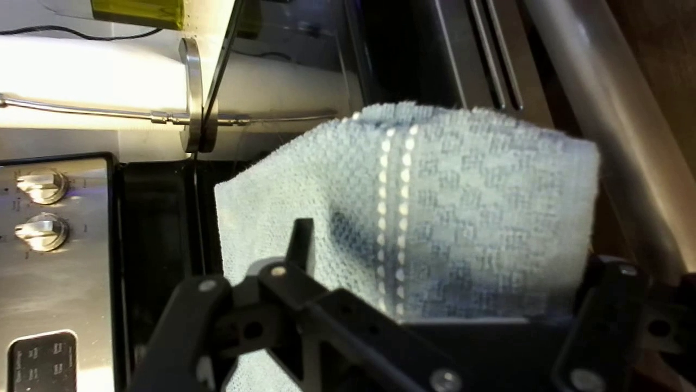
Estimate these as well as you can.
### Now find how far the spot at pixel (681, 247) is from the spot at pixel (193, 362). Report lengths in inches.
6.2 inches

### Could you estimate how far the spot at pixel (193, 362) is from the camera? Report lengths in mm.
82 millimeters

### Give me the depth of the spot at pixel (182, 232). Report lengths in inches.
25.7 inches

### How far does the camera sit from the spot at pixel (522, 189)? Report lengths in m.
0.118 meters

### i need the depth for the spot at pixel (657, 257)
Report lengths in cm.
14.3 centimeters

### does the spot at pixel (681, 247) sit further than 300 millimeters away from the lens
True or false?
False

